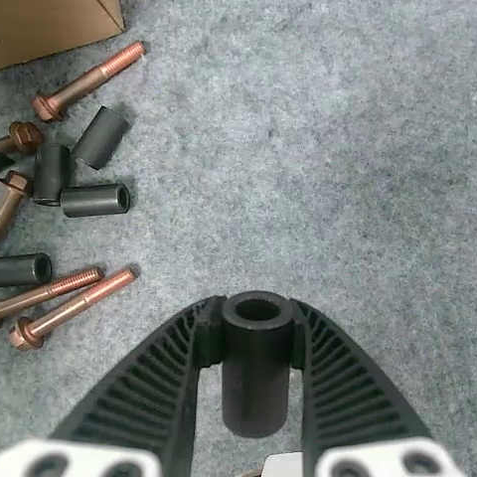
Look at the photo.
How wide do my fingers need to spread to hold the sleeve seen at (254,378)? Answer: 1.9 centimetres
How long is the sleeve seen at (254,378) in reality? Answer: 4.2 centimetres
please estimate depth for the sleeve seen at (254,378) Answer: 12.4 centimetres
